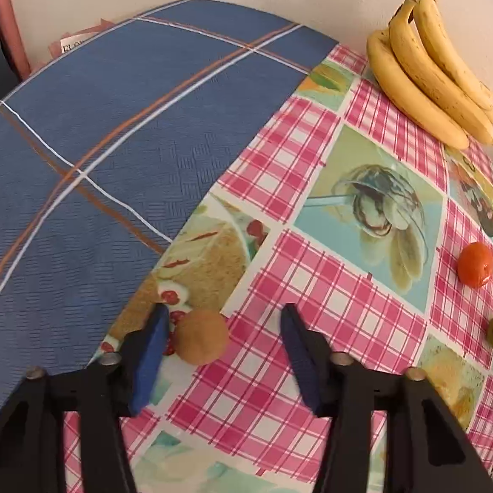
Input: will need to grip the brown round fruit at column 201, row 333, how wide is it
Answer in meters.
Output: Looks like 0.025 m.
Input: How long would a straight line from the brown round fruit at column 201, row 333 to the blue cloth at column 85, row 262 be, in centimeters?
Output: Straight line: 7.9 cm.
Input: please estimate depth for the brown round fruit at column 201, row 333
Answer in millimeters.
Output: Estimated at 107 mm.
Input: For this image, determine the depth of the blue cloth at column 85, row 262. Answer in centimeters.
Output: I'd estimate 13.4 cm.
